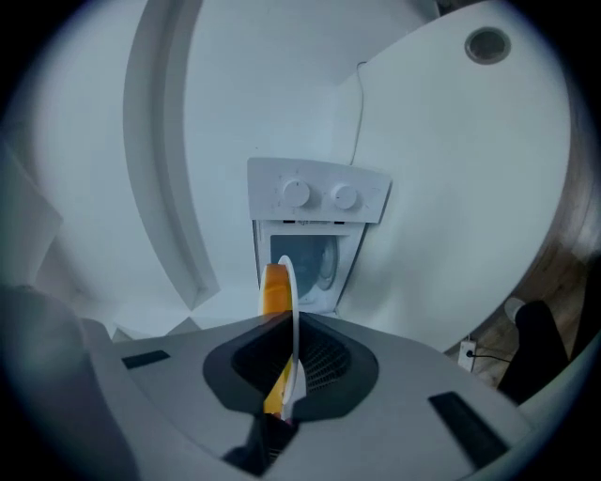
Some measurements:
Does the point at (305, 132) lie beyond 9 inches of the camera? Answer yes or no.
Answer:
yes
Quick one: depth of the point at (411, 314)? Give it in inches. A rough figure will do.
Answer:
8 inches
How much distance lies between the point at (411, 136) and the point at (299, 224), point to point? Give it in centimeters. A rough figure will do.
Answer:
27 centimeters
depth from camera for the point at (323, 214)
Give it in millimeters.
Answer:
238 millimeters
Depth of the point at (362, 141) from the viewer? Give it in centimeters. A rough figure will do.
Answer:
32 centimeters
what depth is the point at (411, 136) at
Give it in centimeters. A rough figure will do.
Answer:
18 centimeters
